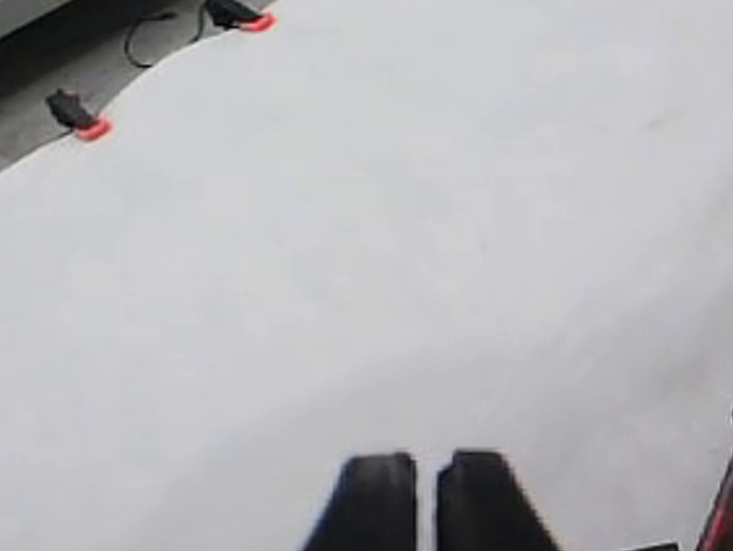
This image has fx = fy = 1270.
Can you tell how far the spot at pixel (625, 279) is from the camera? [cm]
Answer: 53 centimetres
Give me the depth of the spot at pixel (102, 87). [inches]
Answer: 94 inches
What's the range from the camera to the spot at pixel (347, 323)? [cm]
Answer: 56 centimetres
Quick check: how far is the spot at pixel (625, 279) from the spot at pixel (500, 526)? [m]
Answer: 0.43 metres
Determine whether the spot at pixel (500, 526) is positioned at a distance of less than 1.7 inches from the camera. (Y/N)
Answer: N
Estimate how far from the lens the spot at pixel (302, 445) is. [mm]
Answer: 509 millimetres
